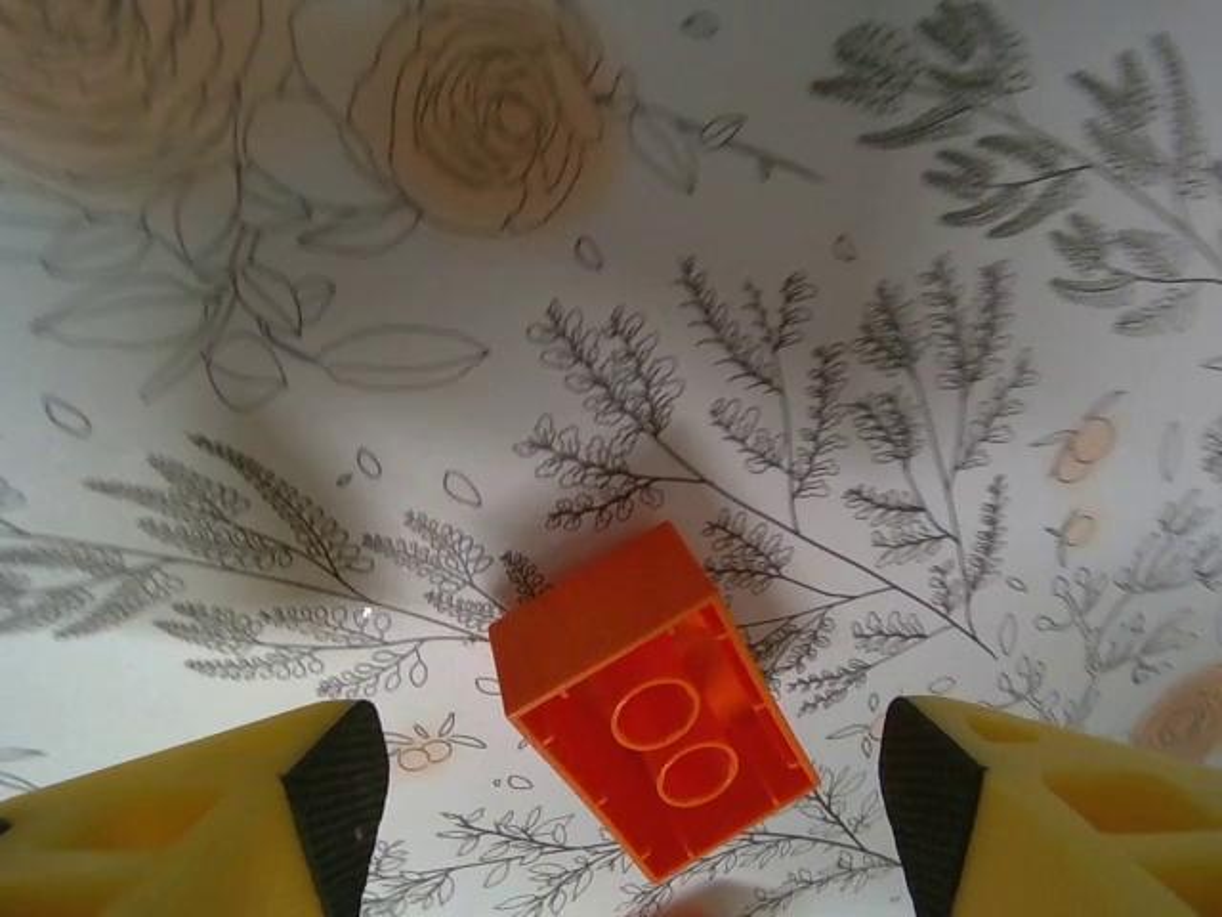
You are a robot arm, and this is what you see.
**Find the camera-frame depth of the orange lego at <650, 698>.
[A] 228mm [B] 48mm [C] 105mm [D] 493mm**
C

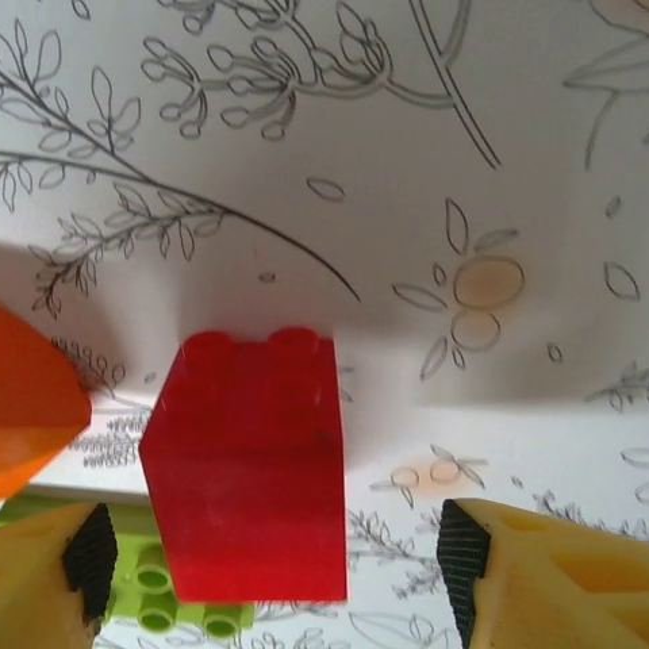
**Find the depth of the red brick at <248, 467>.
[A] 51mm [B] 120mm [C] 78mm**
C

